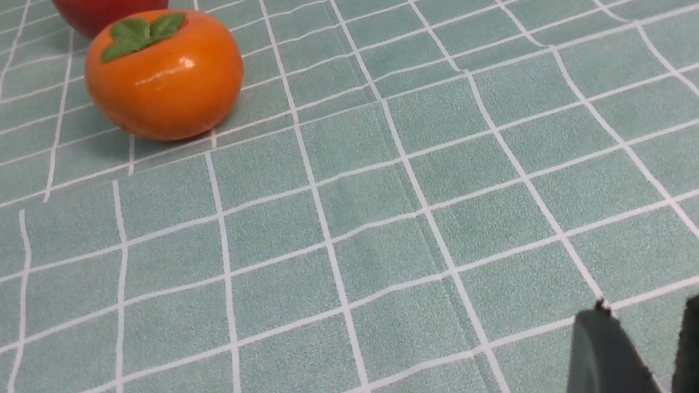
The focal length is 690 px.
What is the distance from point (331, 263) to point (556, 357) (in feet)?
0.34

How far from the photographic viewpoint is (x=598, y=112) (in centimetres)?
32.9

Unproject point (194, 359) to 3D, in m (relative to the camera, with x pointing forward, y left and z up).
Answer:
(0.281, 0.063, -0.066)

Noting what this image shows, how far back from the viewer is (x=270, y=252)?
1.036 feet

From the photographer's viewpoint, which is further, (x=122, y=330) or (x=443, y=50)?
(x=443, y=50)

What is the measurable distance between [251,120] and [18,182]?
14.1 cm

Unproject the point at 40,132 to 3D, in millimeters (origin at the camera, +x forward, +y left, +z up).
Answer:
(446, 196, 40)

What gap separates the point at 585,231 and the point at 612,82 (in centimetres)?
10.3

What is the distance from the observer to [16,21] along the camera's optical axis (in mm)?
586

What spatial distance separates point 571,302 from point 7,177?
33.1 cm

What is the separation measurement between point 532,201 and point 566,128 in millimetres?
51

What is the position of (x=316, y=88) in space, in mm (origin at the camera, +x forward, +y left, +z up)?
(409, 20, 64)

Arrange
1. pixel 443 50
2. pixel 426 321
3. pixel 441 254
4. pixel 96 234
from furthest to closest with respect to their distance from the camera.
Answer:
pixel 443 50 > pixel 96 234 > pixel 441 254 > pixel 426 321

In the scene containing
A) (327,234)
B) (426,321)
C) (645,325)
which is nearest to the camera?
(645,325)

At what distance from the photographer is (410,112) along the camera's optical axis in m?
0.36

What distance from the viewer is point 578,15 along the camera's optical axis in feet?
1.31

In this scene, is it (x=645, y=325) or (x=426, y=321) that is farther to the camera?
(x=426, y=321)

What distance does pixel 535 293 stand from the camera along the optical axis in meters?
0.26

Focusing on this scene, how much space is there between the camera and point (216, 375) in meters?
0.27

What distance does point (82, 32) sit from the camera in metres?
0.49

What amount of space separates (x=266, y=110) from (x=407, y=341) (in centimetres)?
19.2

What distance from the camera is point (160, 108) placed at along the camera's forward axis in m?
0.36

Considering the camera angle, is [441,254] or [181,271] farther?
[181,271]
